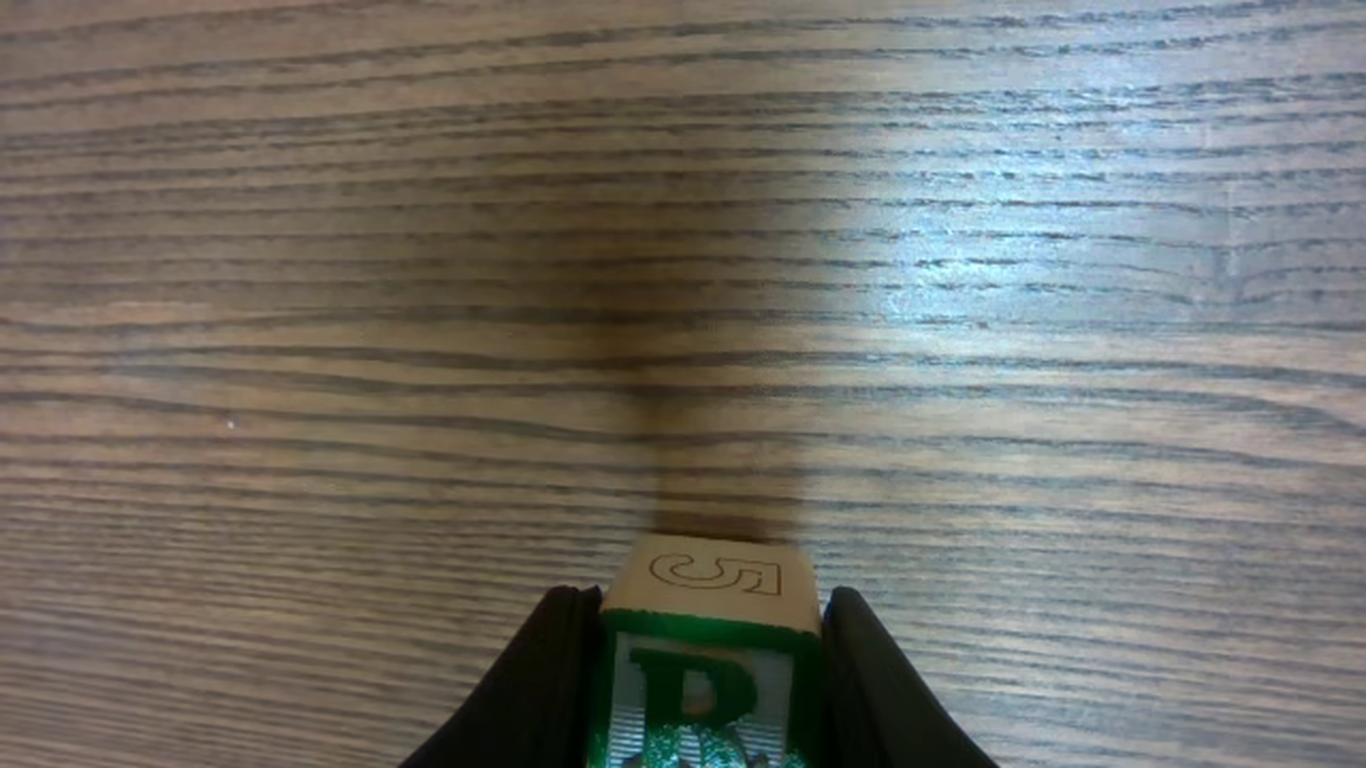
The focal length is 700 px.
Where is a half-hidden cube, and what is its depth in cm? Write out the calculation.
Position in the image: (709, 670)
Endpoints: (605, 651), (818, 651)
Size in pixels = 818 − 605 = 213 px
Physical size ≈ 2.7 cm
Distance = focal length × physical size ÷ size in pixels = 700 × 2.7 ÷ 213 = 8.9 cm
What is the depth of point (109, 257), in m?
0.146
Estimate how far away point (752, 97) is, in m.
0.120
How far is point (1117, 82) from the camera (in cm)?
11.1
